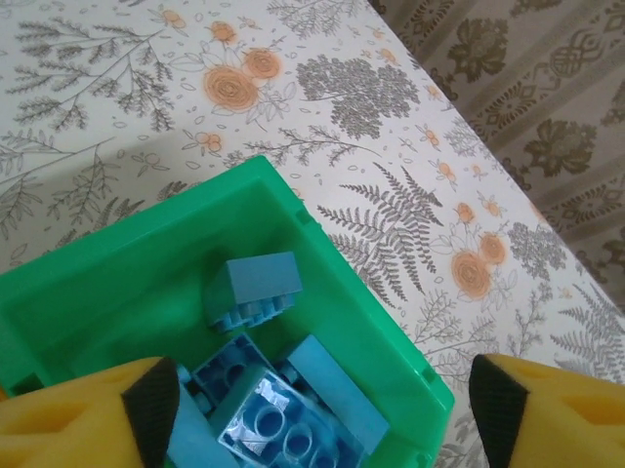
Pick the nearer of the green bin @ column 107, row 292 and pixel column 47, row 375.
Pixel column 47, row 375
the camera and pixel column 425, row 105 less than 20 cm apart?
No
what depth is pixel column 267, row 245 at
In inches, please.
7.4 in
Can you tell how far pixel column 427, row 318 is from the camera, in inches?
10.9 in
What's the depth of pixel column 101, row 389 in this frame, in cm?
7.3 cm
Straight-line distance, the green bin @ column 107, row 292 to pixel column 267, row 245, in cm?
7.4 cm
